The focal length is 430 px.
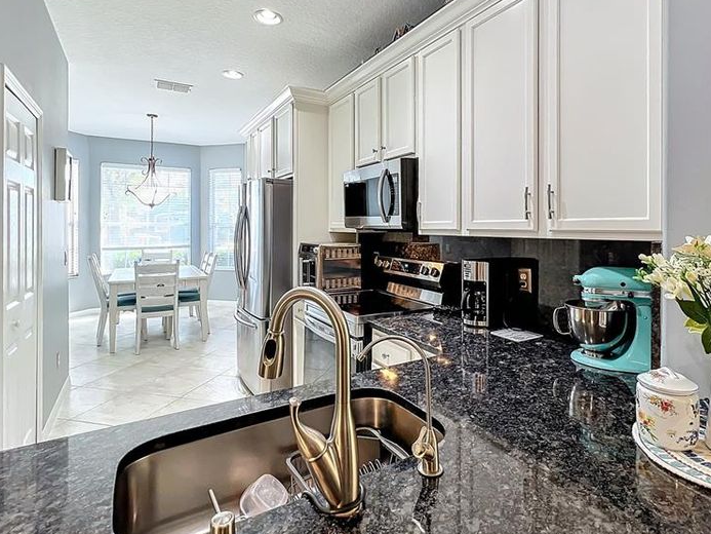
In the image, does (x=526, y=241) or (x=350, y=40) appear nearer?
(x=526, y=241)

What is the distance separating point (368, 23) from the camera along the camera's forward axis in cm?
266

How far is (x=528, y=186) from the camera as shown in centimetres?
161

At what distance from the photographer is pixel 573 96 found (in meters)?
1.40

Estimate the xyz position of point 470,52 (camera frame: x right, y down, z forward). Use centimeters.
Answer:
(53, -99, 187)

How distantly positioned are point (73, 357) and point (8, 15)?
12.4 feet

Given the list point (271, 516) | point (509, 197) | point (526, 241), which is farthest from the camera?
point (526, 241)

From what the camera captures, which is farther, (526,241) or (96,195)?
(96,195)

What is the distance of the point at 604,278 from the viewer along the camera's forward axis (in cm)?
146

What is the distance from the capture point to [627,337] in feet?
4.61

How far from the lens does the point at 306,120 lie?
3294 millimetres

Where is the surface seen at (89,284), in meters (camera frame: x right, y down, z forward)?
(-3.95, 0.23, 6.84)

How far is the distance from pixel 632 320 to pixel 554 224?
1.34ft

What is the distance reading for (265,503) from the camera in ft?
3.67

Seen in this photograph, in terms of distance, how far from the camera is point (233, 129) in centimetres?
614

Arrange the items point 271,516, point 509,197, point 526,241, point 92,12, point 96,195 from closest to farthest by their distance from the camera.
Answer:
point 271,516 → point 509,197 → point 526,241 → point 92,12 → point 96,195

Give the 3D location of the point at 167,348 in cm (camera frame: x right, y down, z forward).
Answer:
(-209, 89, 515)

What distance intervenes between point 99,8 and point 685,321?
338cm

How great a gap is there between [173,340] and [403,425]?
4465 mm

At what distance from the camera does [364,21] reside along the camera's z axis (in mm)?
2636

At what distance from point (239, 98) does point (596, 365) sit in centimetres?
426

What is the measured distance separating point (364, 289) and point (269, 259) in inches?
29.1
